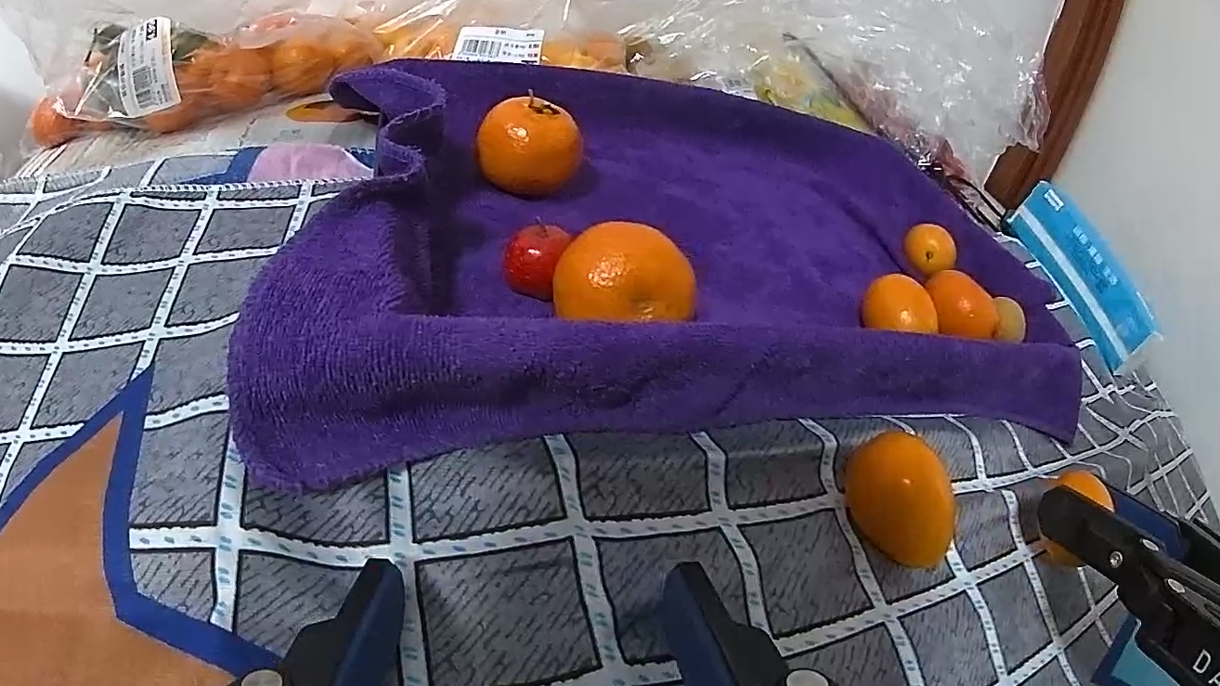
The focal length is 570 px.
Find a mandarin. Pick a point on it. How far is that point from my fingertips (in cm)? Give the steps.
Where the fingertips would meet: pixel (532, 577), depth ~ 13.1 cm
Mandarin: pixel (617, 271), depth ~ 14.7 cm
Ahead = object depth - fingertip depth = 14.7 - 13.1 = 1.6 cm
Right of the fingertips ~ 2.3 cm
Down from the fingertips ~ -7.6 cm
Straight-line distance = sqrt(ahead**2 + right**2 + down**2) = sqrt(1.6**2 + 2.3**2 + (-7.6)**2) = 8.1 cm
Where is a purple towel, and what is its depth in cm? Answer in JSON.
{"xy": [381, 343], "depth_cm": 11.6}
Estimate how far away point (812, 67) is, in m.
0.31
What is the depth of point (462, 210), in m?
0.21
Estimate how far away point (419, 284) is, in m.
0.15
